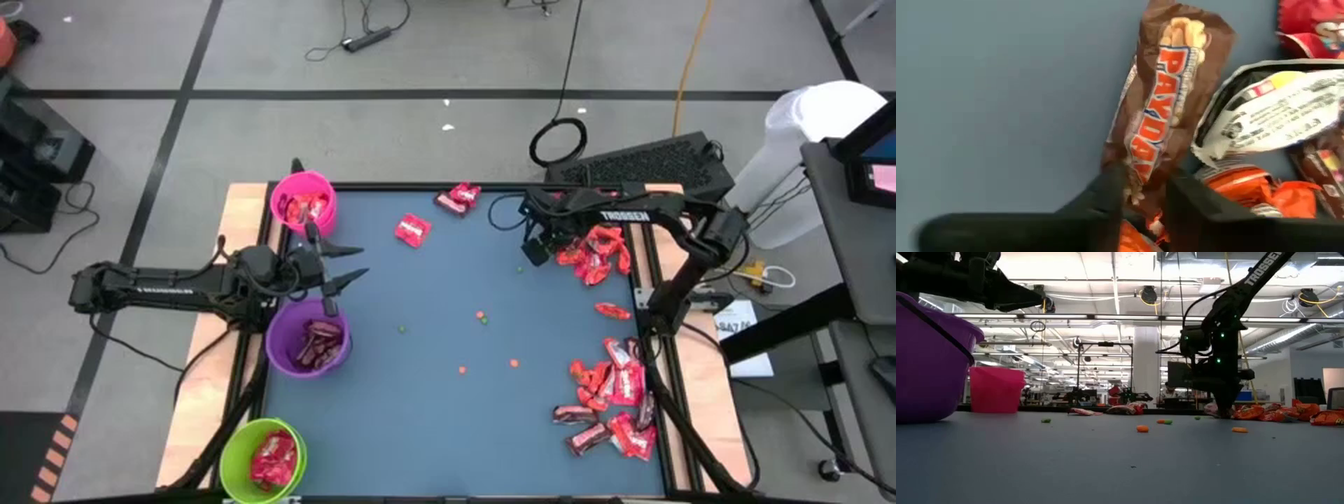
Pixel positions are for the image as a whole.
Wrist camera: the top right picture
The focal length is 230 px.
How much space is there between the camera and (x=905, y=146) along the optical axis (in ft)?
0.320

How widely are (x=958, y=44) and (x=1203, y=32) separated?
10.0 centimetres

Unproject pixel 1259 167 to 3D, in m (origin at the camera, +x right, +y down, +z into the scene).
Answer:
(0.085, 0.025, 0.139)

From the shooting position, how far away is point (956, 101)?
3.90 inches

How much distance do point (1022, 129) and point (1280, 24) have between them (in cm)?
14.6

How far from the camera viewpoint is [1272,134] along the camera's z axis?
99mm

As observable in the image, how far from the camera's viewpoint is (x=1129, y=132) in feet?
0.292

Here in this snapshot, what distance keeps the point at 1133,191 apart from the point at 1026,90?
6.7 cm

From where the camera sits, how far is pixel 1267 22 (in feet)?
0.409

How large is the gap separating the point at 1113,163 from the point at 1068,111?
35 mm

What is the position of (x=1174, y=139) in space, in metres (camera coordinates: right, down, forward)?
(0.020, 0.005, 0.086)

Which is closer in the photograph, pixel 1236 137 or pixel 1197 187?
pixel 1197 187

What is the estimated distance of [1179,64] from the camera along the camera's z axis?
0.079m

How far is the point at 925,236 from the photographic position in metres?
0.035

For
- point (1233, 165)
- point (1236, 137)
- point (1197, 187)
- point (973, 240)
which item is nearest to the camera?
point (973, 240)

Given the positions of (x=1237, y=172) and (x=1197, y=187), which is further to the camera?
(x=1237, y=172)

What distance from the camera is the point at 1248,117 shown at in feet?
0.319
